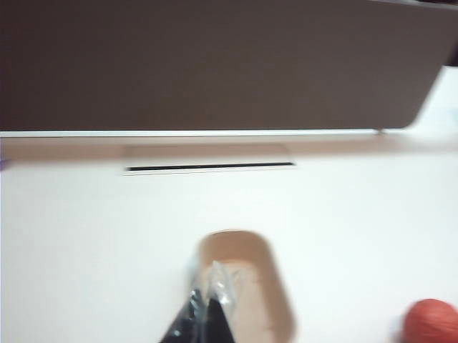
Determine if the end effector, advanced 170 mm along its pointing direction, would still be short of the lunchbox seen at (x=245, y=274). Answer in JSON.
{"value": true}
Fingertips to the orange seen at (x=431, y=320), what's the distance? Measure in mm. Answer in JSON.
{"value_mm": 431}
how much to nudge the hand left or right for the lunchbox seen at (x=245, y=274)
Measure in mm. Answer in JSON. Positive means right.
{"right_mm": 22}
